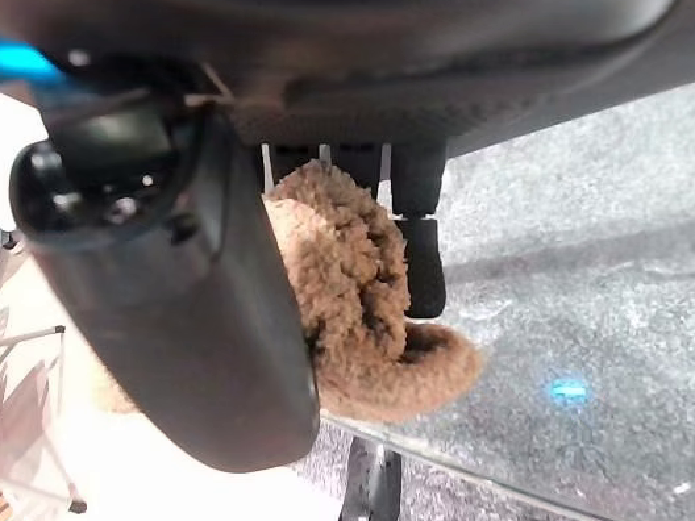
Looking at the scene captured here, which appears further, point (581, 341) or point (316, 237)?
point (581, 341)

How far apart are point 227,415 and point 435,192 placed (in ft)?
0.292

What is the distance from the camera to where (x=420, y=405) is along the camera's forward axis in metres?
0.085

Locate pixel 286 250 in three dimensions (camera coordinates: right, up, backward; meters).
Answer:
(-0.013, 0.002, -0.083)

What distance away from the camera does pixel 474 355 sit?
0.092 m

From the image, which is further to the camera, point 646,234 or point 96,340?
point 646,234

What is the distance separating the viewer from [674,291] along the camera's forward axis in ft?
1.325

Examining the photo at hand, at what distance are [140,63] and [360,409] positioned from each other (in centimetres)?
7.3

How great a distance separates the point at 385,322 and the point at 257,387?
0.031 m

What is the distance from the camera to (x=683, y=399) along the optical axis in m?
0.375

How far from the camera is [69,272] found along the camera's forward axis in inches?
1.86

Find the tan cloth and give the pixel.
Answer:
(360, 299)

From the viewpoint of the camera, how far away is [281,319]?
0.067m

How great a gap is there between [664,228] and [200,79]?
1.656 feet

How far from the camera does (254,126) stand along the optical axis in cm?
7.2

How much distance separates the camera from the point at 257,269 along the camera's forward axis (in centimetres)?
5.9

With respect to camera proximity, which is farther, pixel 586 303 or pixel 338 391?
pixel 586 303

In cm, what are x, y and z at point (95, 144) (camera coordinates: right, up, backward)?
(-3.3, 1.5, -5.0)
